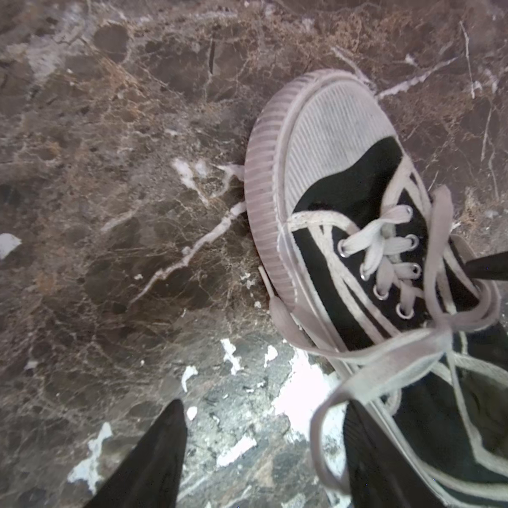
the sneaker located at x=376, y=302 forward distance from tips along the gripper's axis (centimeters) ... 5.3
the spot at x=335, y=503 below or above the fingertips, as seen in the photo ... below
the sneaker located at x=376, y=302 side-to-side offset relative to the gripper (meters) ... right: 0.058
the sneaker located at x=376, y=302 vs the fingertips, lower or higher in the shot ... higher
